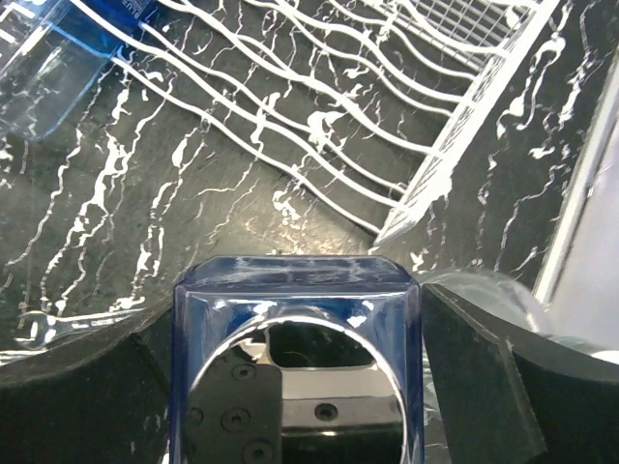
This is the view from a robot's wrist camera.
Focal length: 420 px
Relative to the camera, is the spot at pixel x=266, y=352 nearer than the spot at pixel x=210, y=219?
yes
Given 20 cm, is the spot at pixel x=130, y=295 nearer the camera than that?
no
Give the 3D distance separating the spot at pixel x=130, y=295 and the spot at pixel x=266, y=352. I need it in cm.
30.6 cm
Which is the more faraway one, the spot at pixel x=577, y=184 or the spot at pixel x=416, y=423?
the spot at pixel x=577, y=184
What distance is there between the spot at pixel x=210, y=219 and the spot at pixel x=472, y=432, in cm?
31.4 cm
